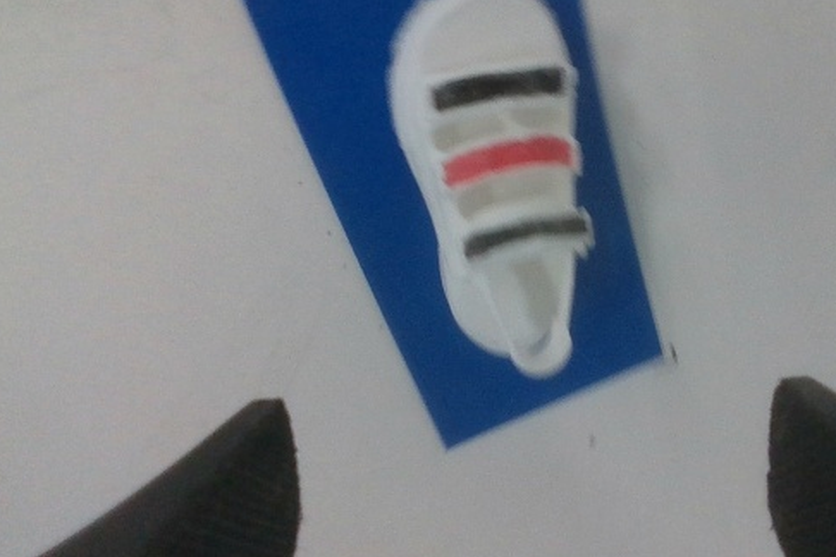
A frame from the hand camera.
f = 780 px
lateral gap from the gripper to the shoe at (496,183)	Left 10 millimeters
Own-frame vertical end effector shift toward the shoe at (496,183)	Up
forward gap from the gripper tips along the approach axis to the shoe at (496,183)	114 millimeters
